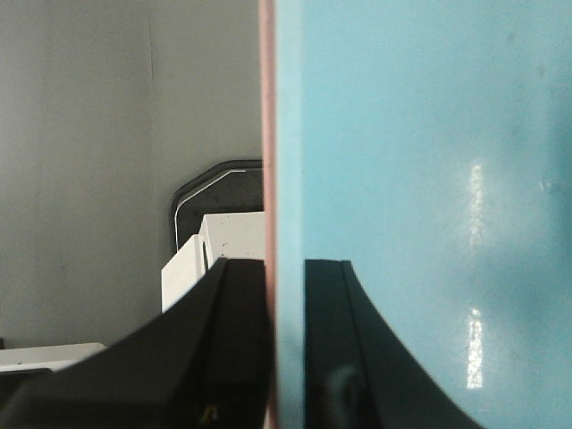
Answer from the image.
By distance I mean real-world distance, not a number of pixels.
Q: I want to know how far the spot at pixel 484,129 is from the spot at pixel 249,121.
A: The estimated distance from the spot at pixel 249,121 to the spot at pixel 484,129 is 1009 mm.
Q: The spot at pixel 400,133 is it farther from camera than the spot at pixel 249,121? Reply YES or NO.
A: NO
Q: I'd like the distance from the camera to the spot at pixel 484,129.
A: From the viewpoint of this photo, the spot at pixel 484,129 is 188 mm away.
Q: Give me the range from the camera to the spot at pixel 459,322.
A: The spot at pixel 459,322 sits 192 mm from the camera.
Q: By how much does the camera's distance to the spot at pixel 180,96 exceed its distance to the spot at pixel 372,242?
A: The offset in depth of the spot at pixel 180,96 relative to the spot at pixel 372,242 is 802 mm.
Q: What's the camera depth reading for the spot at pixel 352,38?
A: The distance between the lens and the spot at pixel 352,38 is 179 mm.
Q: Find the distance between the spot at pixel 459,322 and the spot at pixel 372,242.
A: The spot at pixel 372,242 lies at a distance from the spot at pixel 459,322 of about 53 mm.
